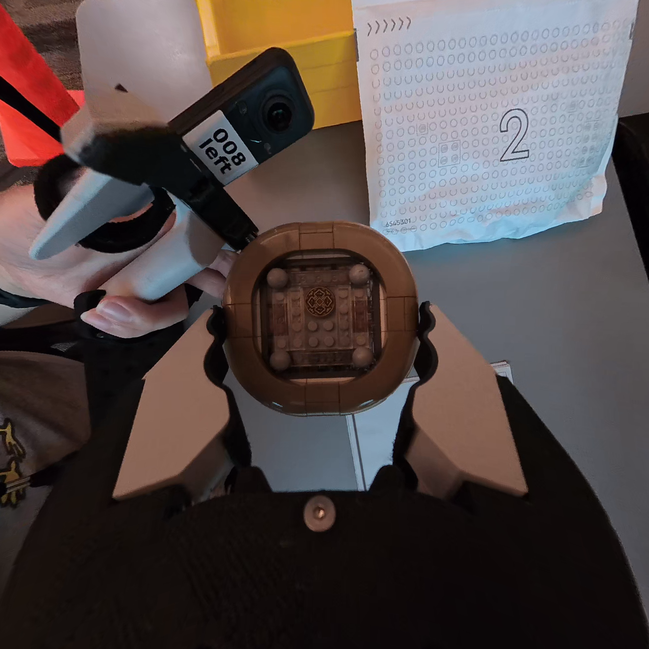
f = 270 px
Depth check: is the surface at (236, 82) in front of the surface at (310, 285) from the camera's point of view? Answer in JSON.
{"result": false}
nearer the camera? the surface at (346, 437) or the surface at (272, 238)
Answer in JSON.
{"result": "surface at (272, 238)"}
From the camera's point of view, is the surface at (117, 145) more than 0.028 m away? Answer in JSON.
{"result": true}
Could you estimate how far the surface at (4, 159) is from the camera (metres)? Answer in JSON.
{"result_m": 1.056}
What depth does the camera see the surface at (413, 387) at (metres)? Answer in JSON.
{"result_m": 0.083}
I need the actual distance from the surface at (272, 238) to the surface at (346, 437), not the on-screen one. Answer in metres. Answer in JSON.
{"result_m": 0.226}
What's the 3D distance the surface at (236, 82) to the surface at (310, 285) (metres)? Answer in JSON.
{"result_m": 0.131}
